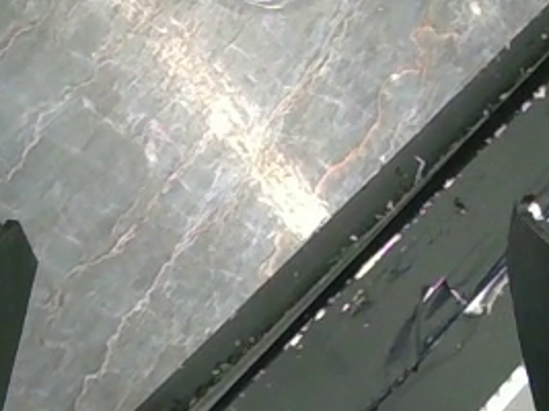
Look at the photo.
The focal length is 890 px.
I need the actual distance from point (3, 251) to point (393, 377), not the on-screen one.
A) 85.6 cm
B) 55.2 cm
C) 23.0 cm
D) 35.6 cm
D) 35.6 cm
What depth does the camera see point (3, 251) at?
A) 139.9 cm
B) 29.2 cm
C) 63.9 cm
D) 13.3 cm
D) 13.3 cm
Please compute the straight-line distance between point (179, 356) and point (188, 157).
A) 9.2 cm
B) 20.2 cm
A) 9.2 cm
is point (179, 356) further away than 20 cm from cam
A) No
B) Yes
B) Yes
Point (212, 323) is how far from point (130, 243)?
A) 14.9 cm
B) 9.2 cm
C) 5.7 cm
C) 5.7 cm
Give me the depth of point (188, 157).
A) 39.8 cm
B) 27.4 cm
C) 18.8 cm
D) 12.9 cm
A) 39.8 cm
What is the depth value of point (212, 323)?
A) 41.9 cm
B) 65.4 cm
A) 41.9 cm
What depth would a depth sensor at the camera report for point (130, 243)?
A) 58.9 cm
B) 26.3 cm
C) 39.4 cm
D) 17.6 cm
C) 39.4 cm
